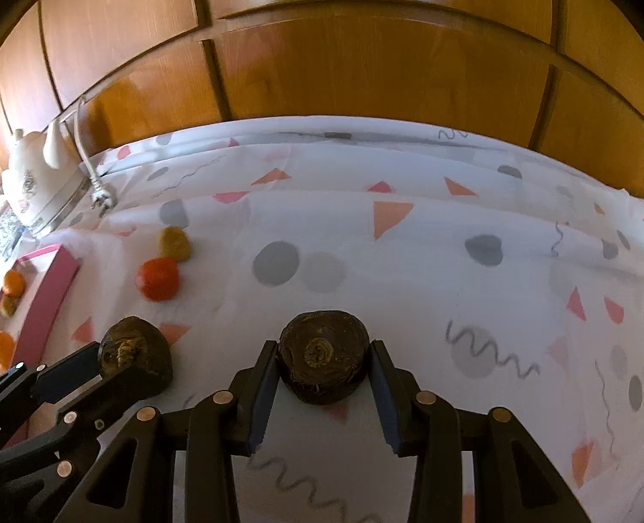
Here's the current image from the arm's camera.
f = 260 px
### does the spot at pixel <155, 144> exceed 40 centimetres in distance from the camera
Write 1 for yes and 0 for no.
0

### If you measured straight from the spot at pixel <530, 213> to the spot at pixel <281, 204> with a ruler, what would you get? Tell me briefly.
Best guess: 20.6 centimetres.

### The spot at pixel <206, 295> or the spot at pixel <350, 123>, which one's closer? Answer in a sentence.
The spot at pixel <206, 295> sits closer.

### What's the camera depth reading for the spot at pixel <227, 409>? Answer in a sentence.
I'd estimate 6.7 centimetres.

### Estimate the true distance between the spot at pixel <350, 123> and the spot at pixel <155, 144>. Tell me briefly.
Best guess: 24.7 centimetres.

